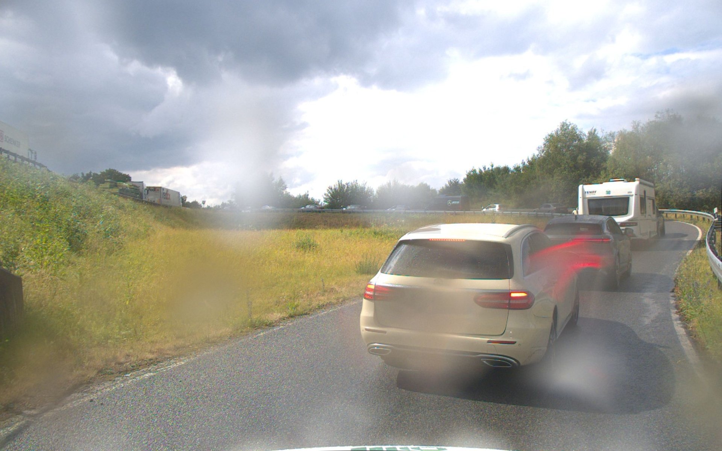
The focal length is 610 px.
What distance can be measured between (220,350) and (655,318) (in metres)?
6.39

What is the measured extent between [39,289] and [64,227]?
10378 mm

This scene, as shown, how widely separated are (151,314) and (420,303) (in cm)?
677

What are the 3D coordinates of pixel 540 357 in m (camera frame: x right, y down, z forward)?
(1.47, 1.10, 5.13)

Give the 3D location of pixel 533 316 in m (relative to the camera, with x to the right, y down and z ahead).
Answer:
(1.44, 0.78, 5.27)

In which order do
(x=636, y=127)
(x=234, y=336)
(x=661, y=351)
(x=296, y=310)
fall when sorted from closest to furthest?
(x=661, y=351) → (x=234, y=336) → (x=296, y=310) → (x=636, y=127)

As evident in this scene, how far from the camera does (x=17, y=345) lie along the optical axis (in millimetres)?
7255

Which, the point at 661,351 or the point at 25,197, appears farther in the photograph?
the point at 25,197

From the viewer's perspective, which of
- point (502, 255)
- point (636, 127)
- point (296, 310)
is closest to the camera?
point (502, 255)

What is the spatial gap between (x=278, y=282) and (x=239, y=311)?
4.08 metres

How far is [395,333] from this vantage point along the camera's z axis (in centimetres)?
556

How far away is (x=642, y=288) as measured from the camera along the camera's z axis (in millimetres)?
12509

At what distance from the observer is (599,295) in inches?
464

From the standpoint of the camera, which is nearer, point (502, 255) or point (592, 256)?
point (502, 255)

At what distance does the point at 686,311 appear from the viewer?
9539mm

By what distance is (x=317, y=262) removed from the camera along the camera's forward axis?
66.5 feet

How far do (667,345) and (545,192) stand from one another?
7549 centimetres

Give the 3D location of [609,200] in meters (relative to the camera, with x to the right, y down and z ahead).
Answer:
(9.54, -0.81, 23.86)

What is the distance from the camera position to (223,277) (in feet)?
49.8

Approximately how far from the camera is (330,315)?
9.84m

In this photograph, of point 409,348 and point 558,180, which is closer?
point 409,348

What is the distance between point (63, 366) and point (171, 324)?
124 inches

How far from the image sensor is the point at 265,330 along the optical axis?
27.9ft
